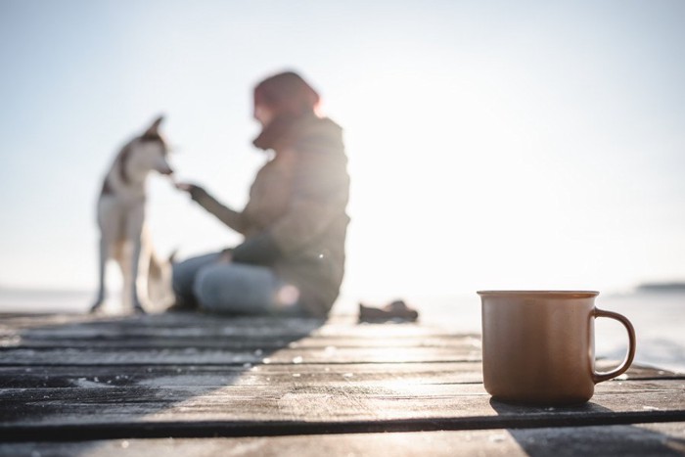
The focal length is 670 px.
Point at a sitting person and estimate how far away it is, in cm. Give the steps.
Pixel: (279, 217)
Edge pixels: (250, 313), (316, 94)
Span in the image = √((316 - 250)² + (313 - 94)²) = 229 px
True span ≈ 69.5 cm
Distance = focal length × true span / span in the image = 670 × 69.5 / 229 = 203.3 cm
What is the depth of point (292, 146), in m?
2.085
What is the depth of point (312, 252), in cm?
203.5
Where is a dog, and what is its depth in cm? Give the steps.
Pixel: (131, 224)
Edge pixels: (129, 308), (137, 136)
Span in the image = √((137 - 129)² + (308 - 136)²) = 172 px
True span ≈ 76.4 cm
Distance = focal length × true span / span in the image = 670 × 76.4 / 172 = 297.6 cm
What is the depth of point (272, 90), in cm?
219.6
